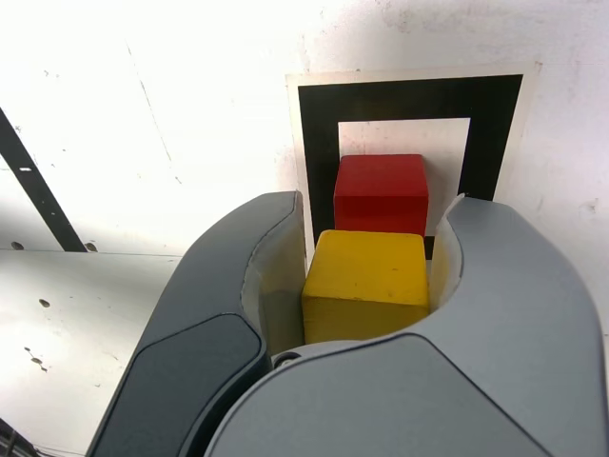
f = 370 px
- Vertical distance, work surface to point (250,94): 0.0cm
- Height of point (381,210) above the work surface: 4.0cm
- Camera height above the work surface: 17.5cm
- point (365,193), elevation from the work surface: 3.8cm
